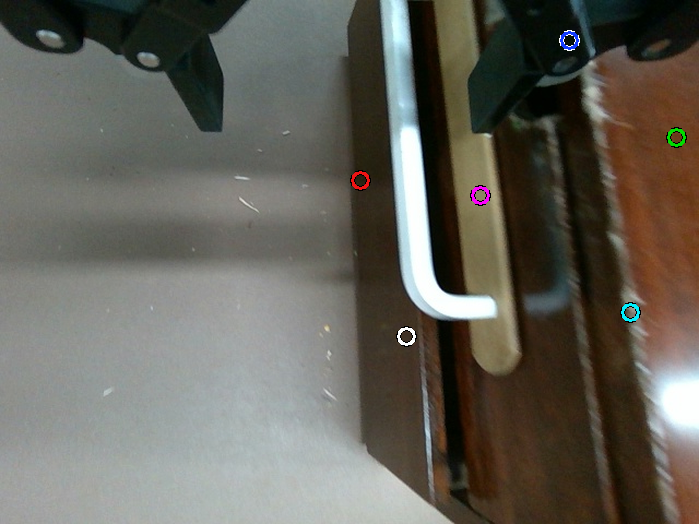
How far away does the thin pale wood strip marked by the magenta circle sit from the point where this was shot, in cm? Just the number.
16.9
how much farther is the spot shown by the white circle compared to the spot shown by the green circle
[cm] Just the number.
8.5
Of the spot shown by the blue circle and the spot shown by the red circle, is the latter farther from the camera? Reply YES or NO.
YES.
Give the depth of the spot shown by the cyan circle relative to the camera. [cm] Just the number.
10.9
